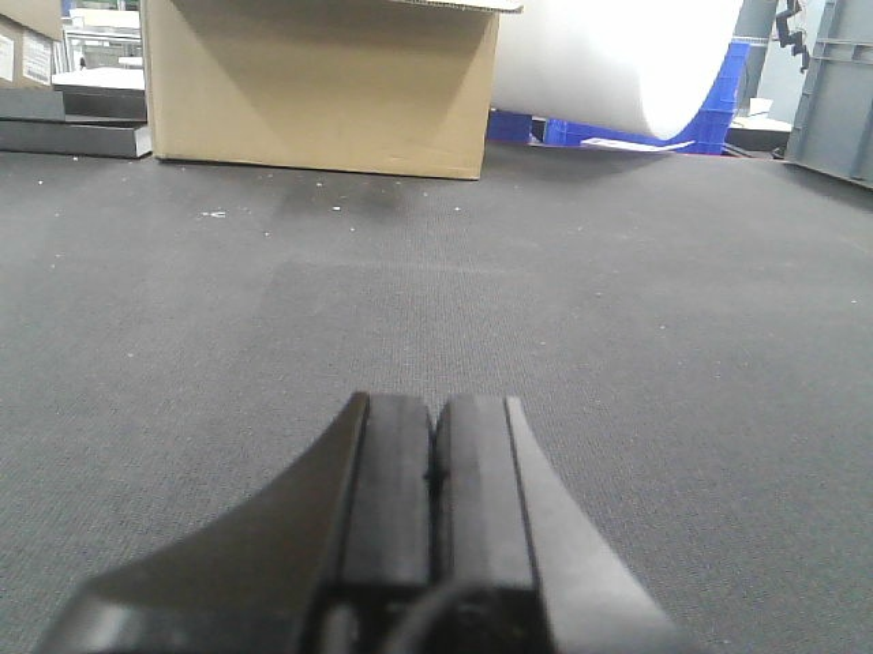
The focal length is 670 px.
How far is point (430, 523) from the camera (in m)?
0.082
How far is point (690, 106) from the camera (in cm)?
119.2
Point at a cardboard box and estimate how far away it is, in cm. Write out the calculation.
Position in the image: (337, 85)
Edges: (148, 89), (490, 89)
Apparent size = 490 − 148 = 342 px
Physical size ≈ 43.7 cm
Distance from the camera = focal length × physical size ÷ apparent size = 670 × 43.7 ÷ 342 = 85.6 cm
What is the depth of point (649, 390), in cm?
42.9
